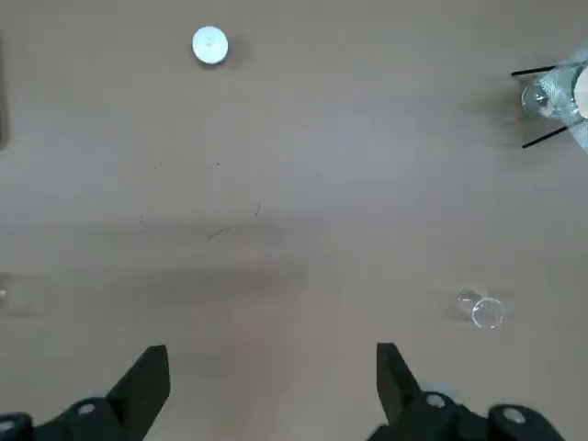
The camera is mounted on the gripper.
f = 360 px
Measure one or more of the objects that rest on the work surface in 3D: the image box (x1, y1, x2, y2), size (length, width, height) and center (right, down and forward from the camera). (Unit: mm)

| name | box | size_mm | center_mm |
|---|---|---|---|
| small clear glass | [458, 289, 506, 330] | [85, 53, 20] | [316, 151, 591] |

